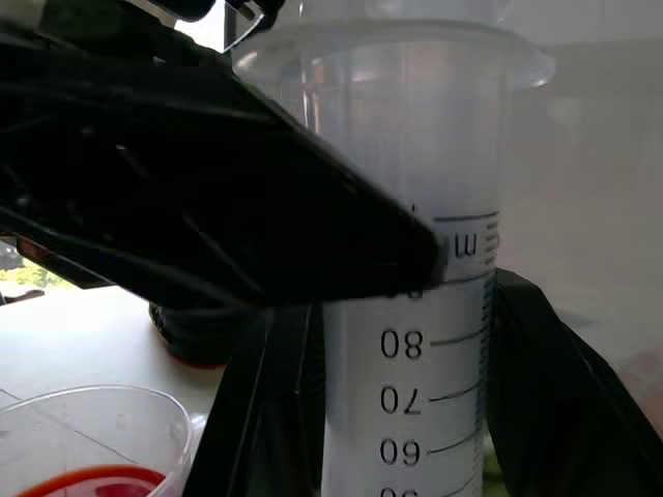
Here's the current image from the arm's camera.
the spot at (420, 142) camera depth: 0.065 m.
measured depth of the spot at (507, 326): 0.071 m.
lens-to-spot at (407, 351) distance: 0.070 m.
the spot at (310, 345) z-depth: 0.070 m.
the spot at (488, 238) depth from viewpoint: 0.071 m.
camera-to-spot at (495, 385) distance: 0.076 m.
